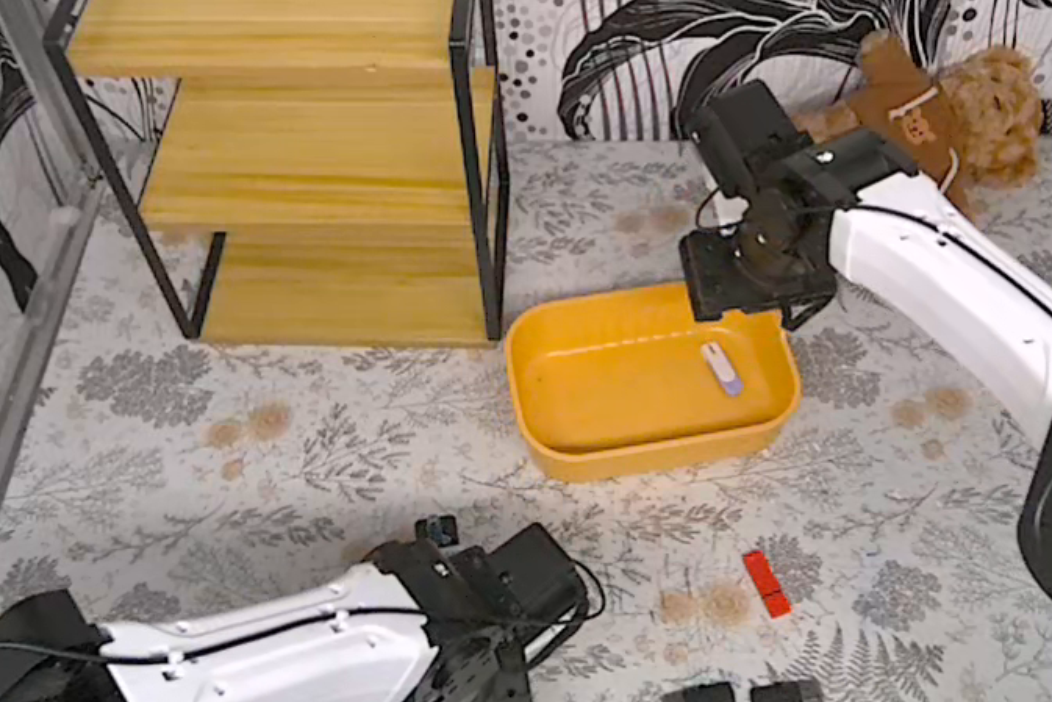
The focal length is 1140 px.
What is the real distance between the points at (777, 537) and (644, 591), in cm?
12.2
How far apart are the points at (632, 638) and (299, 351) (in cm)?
40.4
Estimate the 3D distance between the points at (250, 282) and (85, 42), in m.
0.329
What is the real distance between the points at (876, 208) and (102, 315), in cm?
78.0
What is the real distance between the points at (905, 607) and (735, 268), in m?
0.321
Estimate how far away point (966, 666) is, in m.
0.878
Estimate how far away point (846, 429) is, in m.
1.017
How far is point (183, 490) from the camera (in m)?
0.996
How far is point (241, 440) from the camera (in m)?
1.019
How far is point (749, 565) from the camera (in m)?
0.934
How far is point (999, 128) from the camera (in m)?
1.131
